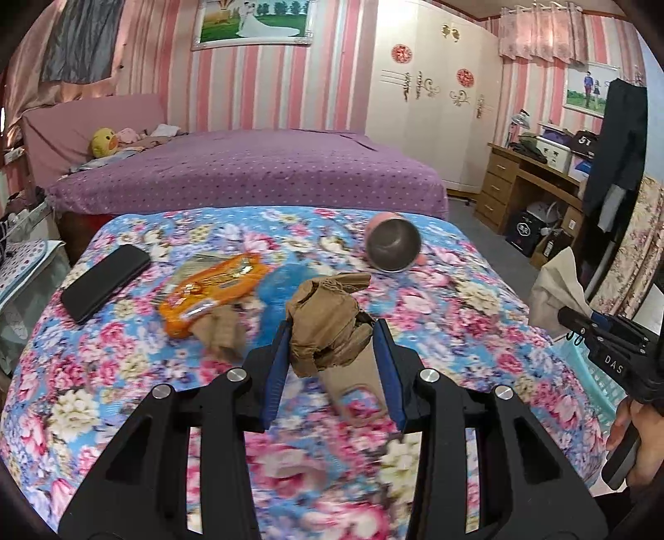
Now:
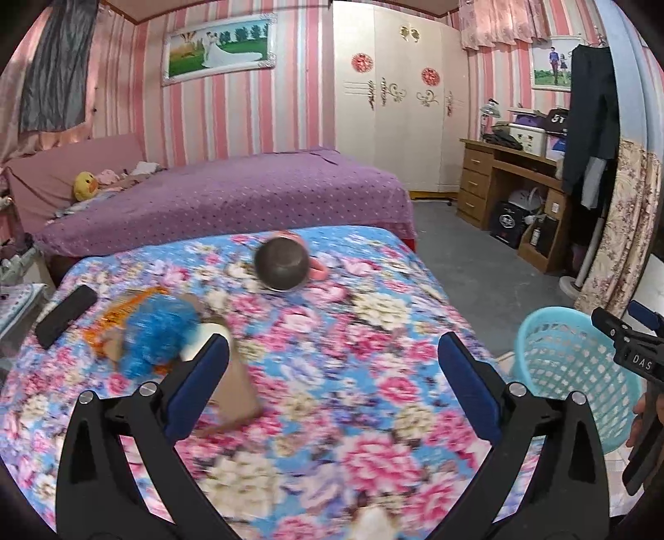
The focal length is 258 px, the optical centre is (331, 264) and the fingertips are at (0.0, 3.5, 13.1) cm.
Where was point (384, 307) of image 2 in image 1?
[482, 295]
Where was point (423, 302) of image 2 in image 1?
[507, 294]
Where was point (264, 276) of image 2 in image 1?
[372, 255]
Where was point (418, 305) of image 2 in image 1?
[505, 296]
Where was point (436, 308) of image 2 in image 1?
[516, 301]
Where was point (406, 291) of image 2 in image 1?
[492, 283]
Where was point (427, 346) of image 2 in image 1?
[516, 330]
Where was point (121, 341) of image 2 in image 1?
[231, 319]
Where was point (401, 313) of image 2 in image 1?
[495, 302]
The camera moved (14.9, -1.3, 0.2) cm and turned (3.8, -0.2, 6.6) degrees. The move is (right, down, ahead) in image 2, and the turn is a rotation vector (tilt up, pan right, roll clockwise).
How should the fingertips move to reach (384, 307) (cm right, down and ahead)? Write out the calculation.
In image 1: (482, 295)
Lens distortion: too large to triangulate
Depth by eye ≈ 30.3 cm
Right of the camera ≈ 6.3 cm
Down from the camera ≈ 5.2 cm
From the fingertips = (right, down, depth) − fingertips = (6.3, 5.2, 30.3) − (0.0, 3.5, 13.1) = (6.3, 1.7, 17.2) cm
If I closed now, would that point be between the fingertips? no
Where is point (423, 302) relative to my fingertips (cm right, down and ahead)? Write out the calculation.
In image 1: (507, 294)
Lens distortion: too large to triangulate
Depth by eye ≈ 30.9 cm
Right of the camera ≈ 11.6 cm
Down from the camera ≈ 4.8 cm
From the fingertips = (right, down, depth) − fingertips = (11.6, 4.8, 30.9) − (0.0, 3.5, 13.1) = (11.6, 1.3, 17.8) cm
If I closed now, would that point be between the fingertips? no
